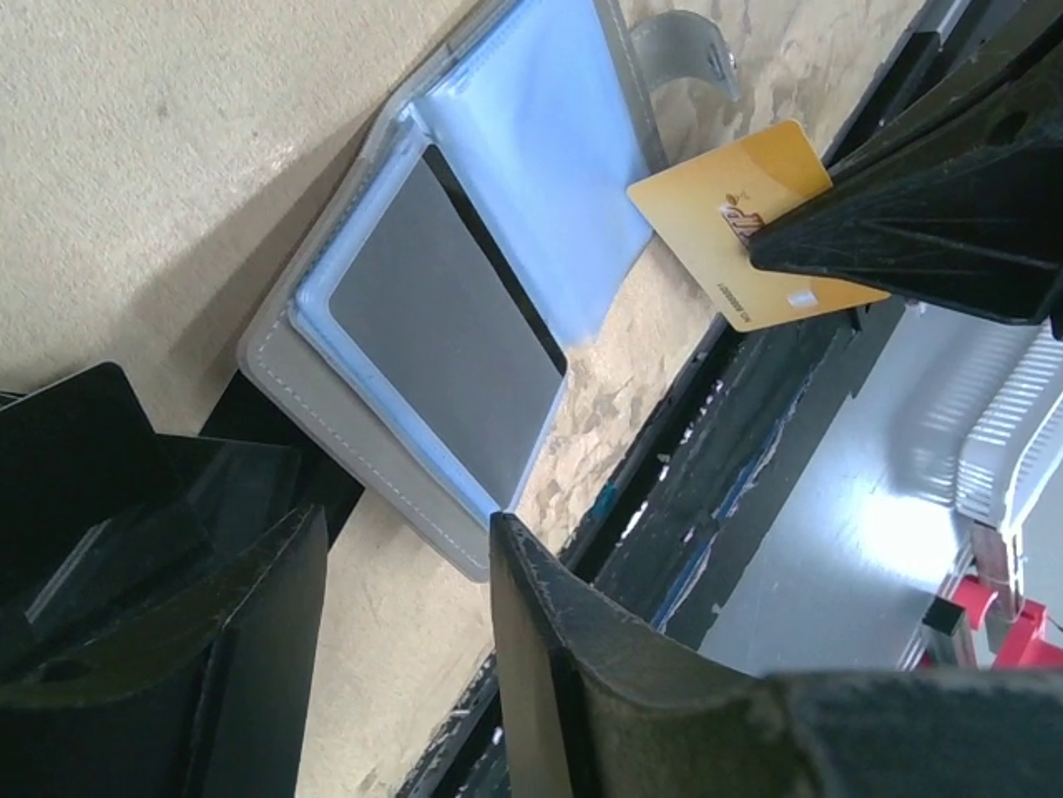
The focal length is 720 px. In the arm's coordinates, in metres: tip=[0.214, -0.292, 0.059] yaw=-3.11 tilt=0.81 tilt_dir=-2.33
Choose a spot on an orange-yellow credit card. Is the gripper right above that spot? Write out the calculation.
Orange-yellow credit card: pixel (741, 183)
Going straight down, the gripper lands at: (299, 453)
Error right in the image ~ 0.132 m
Error up in the image ~ 0.068 m
Image right, in the arm's axes = (cos(yaw), sin(yaw)) = (cos(-3.11), sin(-3.11)) = (-1.000, -0.032)
Image up, in the arm's axes = (-sin(yaw), cos(yaw)) = (0.032, -1.000)
Move = error right * image right + error up * image up = 0.132 * (-1.000, -0.032) + 0.068 * (0.032, -1.000) = (-0.130, -0.072) m
Target = tip + move = (0.214, -0.292) + (-0.130, -0.072) = (0.084, -0.364) m
Distance to move = sqrt((-0.130)**2 + (-0.072)**2) = 0.149 m
Lined up (within 0.02 m)? 0.149 >= 0.02, so no
